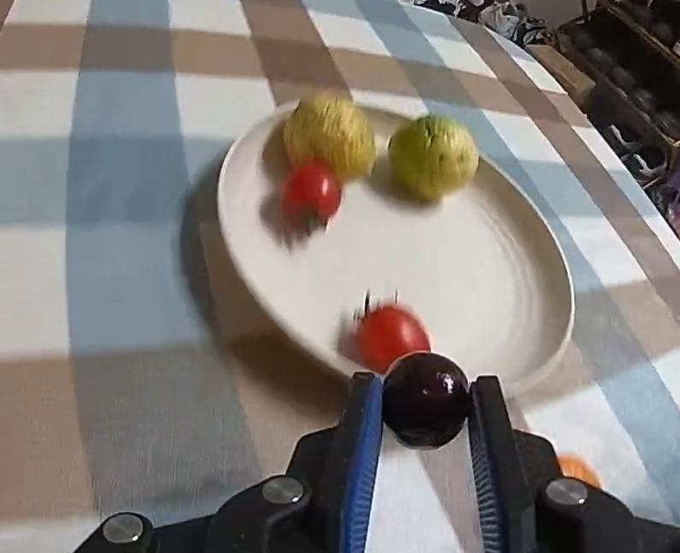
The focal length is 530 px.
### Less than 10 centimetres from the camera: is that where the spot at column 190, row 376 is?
No

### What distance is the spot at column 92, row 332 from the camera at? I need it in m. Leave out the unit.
0.198

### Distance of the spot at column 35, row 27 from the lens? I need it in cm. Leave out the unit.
29.9

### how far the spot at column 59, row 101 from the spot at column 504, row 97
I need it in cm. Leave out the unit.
39.7

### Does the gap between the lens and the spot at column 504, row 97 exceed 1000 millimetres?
No

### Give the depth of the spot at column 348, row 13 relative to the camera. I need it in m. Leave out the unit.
0.469

